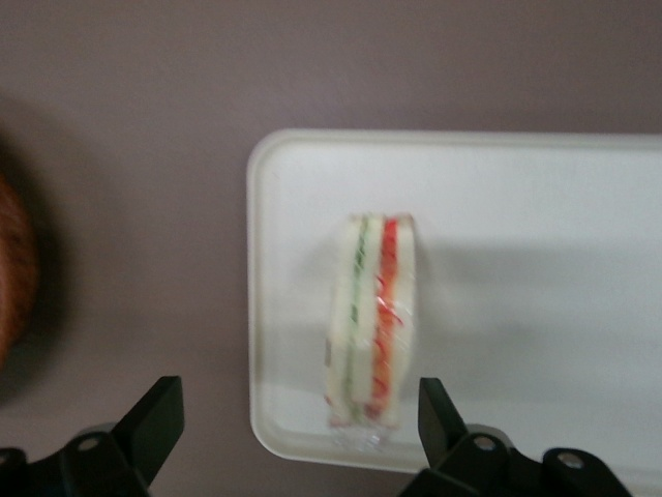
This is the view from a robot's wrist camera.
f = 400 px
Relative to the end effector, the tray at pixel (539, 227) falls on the right.
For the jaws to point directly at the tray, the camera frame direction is up.
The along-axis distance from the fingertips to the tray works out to 13 cm.
